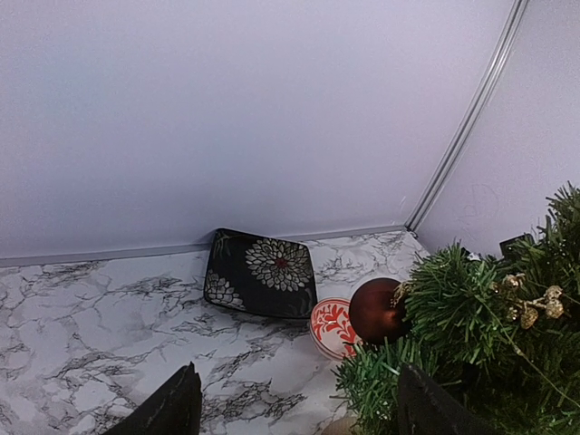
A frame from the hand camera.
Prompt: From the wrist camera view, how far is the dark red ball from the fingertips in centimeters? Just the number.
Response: 10.8

